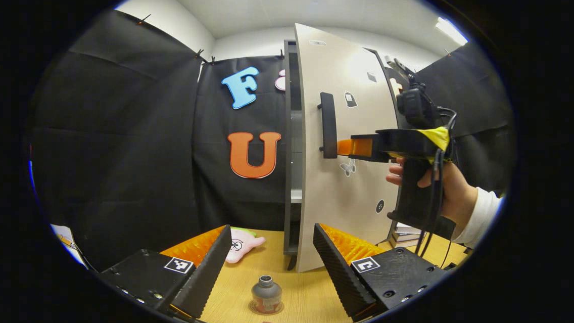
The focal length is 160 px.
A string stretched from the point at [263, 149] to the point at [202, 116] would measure 458mm.
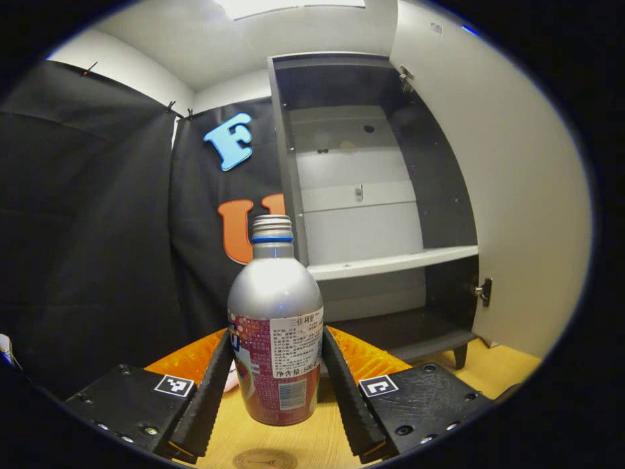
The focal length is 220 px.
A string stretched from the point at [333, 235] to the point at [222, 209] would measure 460mm.
